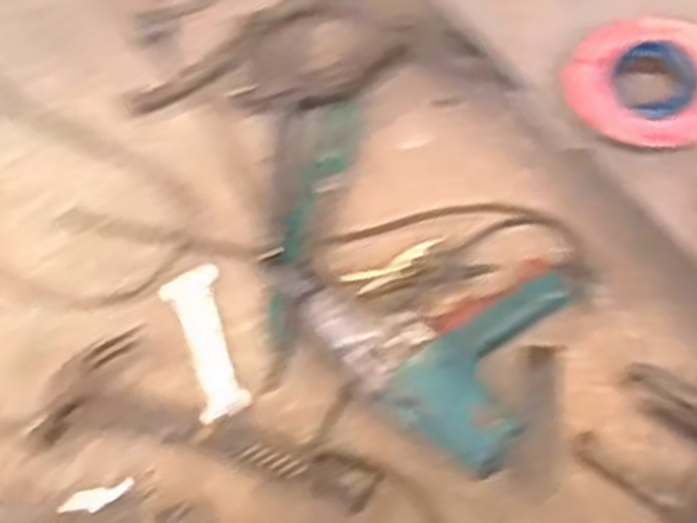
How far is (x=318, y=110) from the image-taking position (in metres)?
1.18

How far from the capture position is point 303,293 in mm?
1017

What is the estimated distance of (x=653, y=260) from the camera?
105.3cm

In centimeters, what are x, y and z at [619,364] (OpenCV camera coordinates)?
(25.5, 9.7, 99.0)

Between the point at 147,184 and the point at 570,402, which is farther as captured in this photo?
the point at 147,184

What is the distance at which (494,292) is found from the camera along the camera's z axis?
3.321 ft

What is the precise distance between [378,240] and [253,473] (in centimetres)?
28.1

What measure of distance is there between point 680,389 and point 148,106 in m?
0.66

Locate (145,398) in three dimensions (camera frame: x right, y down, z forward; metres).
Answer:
(-0.182, 0.127, 1.013)

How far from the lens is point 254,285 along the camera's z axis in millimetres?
1088

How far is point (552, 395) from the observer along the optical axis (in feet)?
3.19

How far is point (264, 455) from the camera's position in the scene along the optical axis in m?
0.95

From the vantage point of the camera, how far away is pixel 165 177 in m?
1.15

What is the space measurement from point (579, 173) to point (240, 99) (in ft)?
1.19

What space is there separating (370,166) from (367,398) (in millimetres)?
302

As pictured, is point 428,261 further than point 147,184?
No

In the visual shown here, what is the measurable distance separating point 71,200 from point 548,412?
55.8cm

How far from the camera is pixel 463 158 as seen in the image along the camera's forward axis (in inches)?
45.28

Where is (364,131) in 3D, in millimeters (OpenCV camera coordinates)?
(21, -135, 1176)

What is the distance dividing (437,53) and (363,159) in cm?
14.5
